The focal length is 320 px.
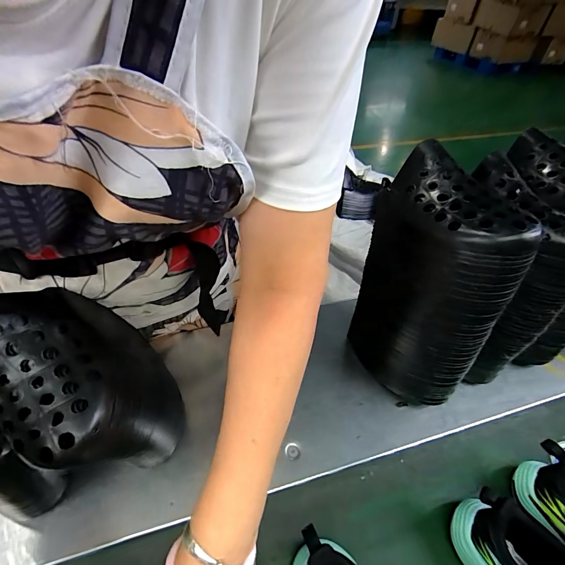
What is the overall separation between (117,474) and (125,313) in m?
0.180

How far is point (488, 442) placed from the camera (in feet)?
1.411

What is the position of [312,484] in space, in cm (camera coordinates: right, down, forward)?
(3.6, 24.2, 38.8)

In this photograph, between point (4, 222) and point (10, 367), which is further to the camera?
point (10, 367)

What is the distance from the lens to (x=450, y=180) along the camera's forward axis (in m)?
0.309

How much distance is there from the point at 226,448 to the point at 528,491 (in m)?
0.362

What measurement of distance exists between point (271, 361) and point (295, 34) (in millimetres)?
199

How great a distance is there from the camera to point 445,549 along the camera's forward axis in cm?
35.1

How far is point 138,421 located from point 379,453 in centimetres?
27.6

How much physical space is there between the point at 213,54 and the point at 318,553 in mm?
368

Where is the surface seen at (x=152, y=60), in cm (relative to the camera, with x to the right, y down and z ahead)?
(-6.0, -10.2, 14.8)

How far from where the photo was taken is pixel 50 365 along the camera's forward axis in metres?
0.223

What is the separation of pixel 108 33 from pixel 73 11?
0.51 inches

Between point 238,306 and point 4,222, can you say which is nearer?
point 4,222

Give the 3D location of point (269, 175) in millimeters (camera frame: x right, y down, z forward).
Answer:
(-8, -69, 208)

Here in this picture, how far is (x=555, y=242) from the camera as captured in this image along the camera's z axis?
30.8cm

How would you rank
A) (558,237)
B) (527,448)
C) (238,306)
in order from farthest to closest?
(527,448) > (558,237) > (238,306)

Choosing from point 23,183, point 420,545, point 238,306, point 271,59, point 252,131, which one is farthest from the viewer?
point 420,545

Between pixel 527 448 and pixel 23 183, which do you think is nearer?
pixel 23 183

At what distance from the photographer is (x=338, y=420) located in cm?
42.0

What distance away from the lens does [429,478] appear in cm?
39.5

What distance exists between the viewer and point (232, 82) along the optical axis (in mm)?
171

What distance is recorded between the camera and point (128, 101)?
158 mm
